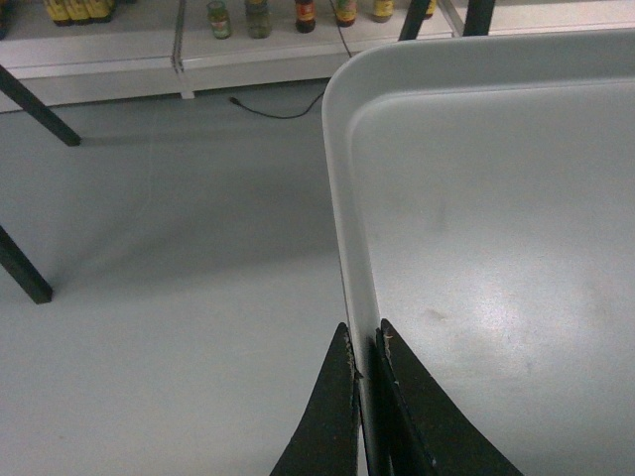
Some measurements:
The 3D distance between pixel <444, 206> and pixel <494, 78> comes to 5.9 cm.
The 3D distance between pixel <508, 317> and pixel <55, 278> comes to 117.7 cm.
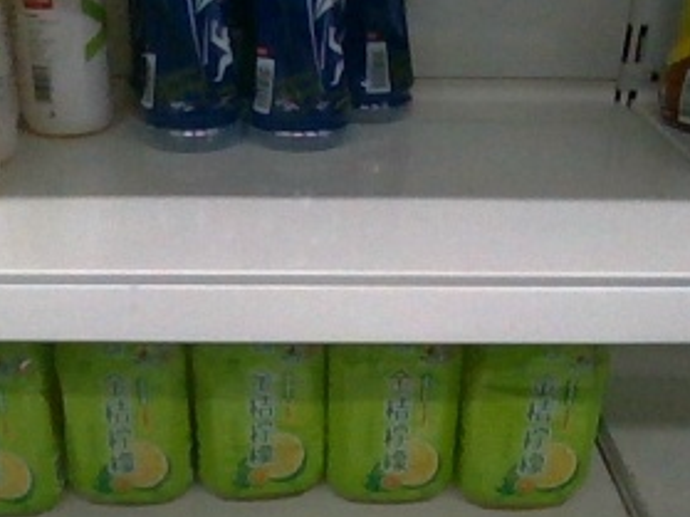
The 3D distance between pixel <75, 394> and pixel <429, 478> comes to 26.6 cm.
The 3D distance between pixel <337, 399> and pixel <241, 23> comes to 26.6 cm.
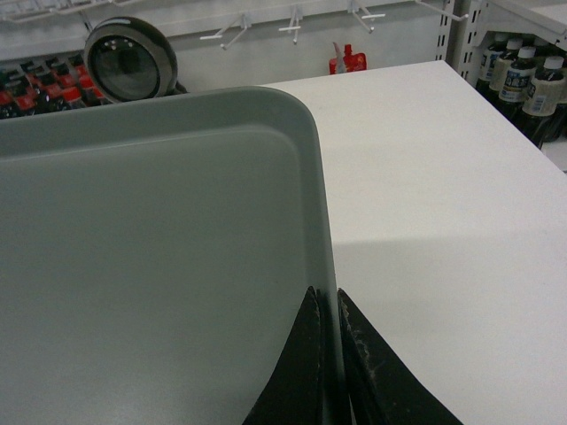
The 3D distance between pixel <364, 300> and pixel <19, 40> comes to 114.9 cm.
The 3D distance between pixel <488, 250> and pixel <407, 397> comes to 23.1 cm.
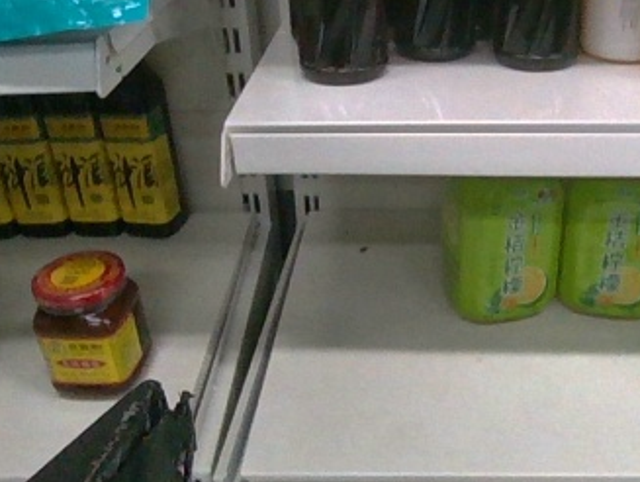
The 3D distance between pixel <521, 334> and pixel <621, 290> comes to 10.0 cm.
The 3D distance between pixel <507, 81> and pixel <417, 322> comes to 27.7 cm.
